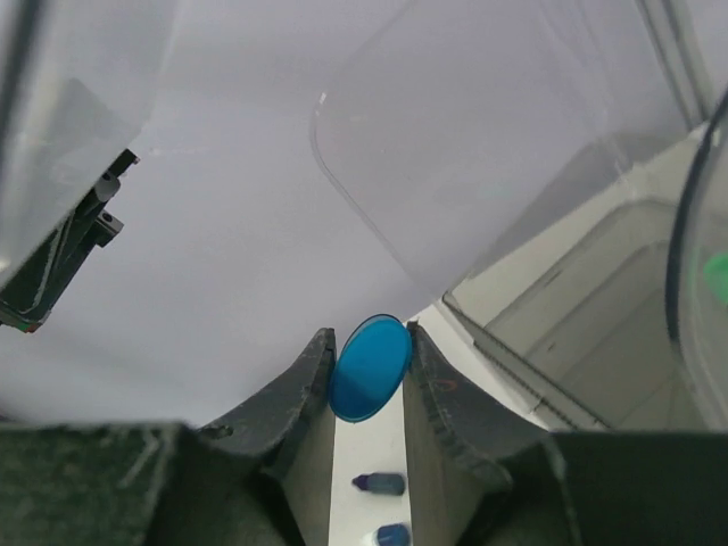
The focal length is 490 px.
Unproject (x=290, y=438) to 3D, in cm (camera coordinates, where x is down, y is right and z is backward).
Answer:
(2.3, -1.0, -6.9)

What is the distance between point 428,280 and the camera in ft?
1.169

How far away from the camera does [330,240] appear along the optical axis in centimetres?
63.1

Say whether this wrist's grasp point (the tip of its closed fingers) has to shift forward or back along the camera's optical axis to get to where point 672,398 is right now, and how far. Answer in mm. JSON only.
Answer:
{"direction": "forward", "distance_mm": 191}

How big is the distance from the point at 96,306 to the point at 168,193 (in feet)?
0.648

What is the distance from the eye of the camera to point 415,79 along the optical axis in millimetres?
294

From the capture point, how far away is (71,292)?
2.099 ft

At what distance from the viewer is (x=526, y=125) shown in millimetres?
328

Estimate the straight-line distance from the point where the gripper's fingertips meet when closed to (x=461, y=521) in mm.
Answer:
94

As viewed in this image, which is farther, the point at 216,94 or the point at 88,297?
the point at 88,297

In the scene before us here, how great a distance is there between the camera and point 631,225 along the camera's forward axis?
36.8cm

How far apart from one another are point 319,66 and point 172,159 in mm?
197

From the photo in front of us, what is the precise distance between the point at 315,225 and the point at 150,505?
0.595 m

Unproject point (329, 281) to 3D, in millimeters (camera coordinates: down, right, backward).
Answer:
(12, -46, -664)

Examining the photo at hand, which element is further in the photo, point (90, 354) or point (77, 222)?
point (90, 354)

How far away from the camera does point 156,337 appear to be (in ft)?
2.253

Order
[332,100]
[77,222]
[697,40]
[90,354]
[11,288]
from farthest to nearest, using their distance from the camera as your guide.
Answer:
[90,354], [697,40], [332,100], [77,222], [11,288]

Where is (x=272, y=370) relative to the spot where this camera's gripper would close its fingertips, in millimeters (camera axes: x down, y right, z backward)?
(126, -139, -587)

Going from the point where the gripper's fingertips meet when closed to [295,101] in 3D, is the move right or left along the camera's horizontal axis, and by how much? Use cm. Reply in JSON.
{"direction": "left", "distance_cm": 7.8}

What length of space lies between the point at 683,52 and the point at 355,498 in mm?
585

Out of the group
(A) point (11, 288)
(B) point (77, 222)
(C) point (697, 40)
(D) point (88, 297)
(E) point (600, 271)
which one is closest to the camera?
(A) point (11, 288)

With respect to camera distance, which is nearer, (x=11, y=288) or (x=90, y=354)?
(x=11, y=288)

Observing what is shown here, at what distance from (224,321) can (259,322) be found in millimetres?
48

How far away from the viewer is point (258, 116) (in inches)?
21.50

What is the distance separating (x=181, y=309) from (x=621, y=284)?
53.5 centimetres

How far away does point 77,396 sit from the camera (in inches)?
28.73

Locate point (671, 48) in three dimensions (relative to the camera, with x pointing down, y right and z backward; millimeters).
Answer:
(-244, 334, -522)
